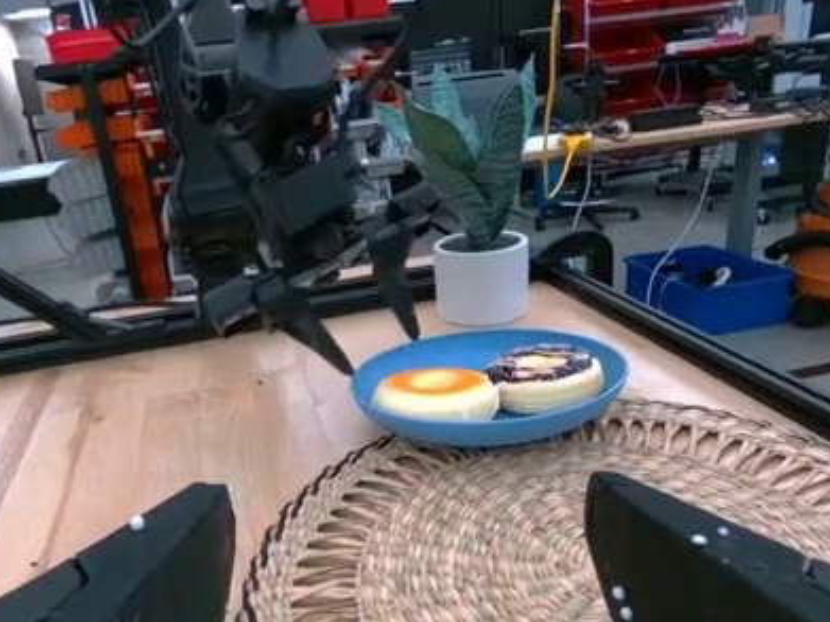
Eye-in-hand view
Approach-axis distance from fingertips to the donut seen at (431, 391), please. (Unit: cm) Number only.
32.7
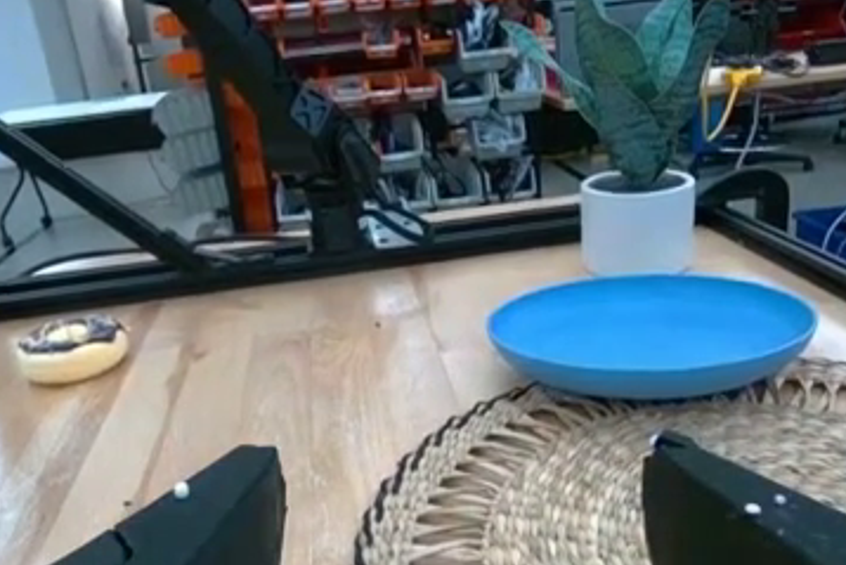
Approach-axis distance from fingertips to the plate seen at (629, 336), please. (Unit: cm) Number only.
38.7
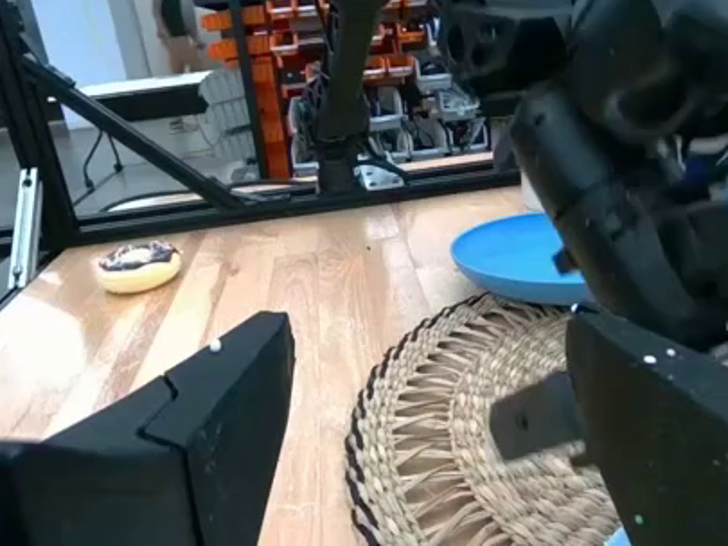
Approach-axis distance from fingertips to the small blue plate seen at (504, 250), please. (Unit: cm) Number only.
40.0
